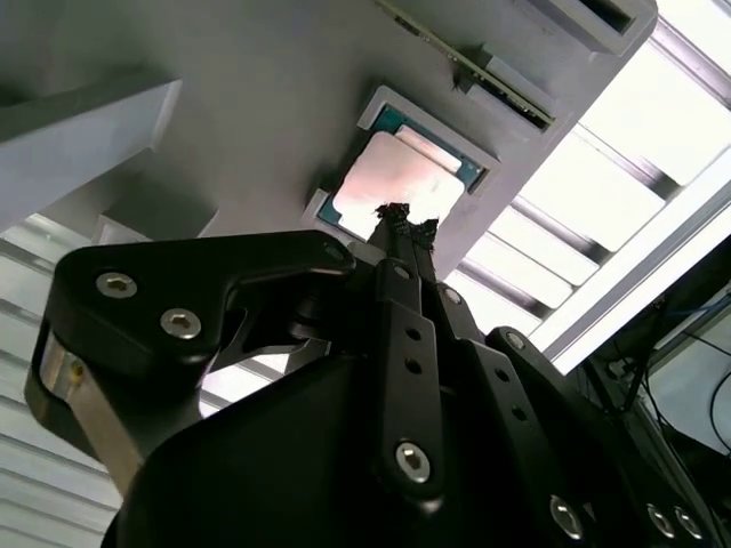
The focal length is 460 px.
- How far into the scene is point 145,268, counting from the camera?
- Roughly 0.082 meters.
- Between point 684,122 and point 527,203, what's the distance?
- Best guess: 0.069 meters.
- Quick one: depth of point 527,203?
- Roughly 0.205 meters from the viewpoint.
- How much is the distance from point 238,395 to point 705,474?
- approx 1.811 meters
